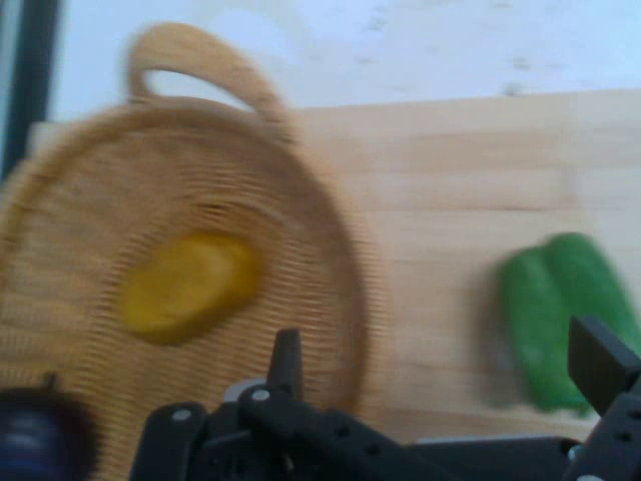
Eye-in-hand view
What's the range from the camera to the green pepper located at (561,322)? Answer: 28.6 cm
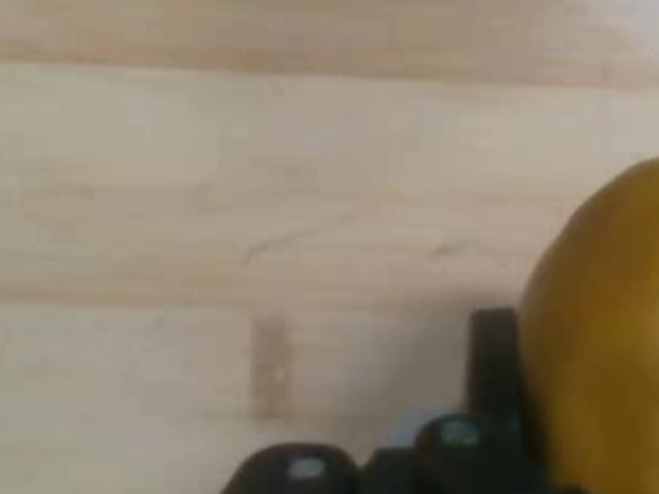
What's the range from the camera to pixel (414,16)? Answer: 26.8 cm
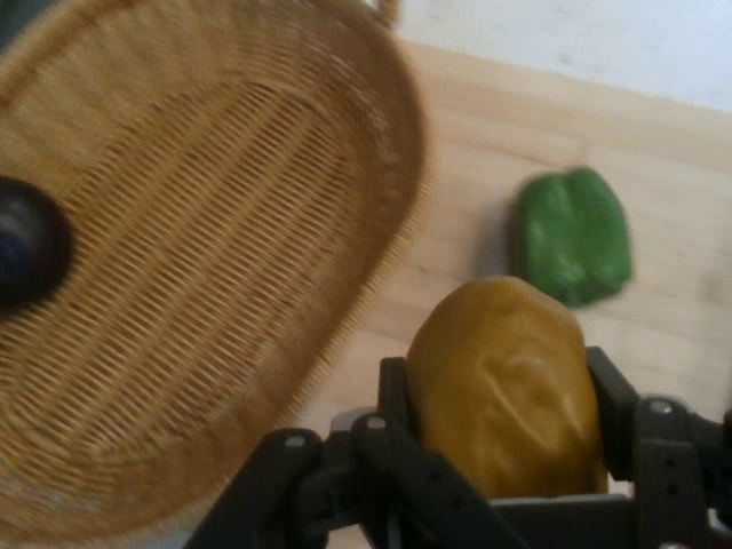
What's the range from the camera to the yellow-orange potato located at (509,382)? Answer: 15.1 cm
